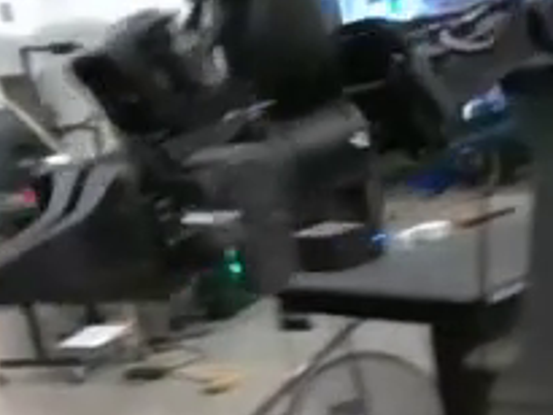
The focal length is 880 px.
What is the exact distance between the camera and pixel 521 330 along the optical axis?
2.093ft

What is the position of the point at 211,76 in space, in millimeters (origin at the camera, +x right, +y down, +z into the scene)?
(-30, -59, 405)

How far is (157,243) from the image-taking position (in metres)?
0.35

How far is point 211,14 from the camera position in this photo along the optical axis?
402 mm

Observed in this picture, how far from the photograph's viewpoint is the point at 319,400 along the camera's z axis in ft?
7.80

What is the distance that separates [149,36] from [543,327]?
391 mm

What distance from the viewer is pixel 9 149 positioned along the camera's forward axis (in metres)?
4.69

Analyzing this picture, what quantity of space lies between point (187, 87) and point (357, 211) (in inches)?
4.72

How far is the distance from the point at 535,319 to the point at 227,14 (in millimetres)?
355

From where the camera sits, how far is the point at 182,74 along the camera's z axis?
37.1 cm

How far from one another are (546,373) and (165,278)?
1.190 feet

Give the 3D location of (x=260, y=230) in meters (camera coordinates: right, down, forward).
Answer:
(-0.007, 0.009, 0.323)

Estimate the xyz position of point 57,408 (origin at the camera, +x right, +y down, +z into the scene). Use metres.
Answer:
(-1.073, 0.984, 4.147)

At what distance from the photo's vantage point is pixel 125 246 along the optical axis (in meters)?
0.35

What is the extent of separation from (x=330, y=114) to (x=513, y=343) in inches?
11.66

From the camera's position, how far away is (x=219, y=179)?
1.047ft

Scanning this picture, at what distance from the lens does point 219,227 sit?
1.086 feet
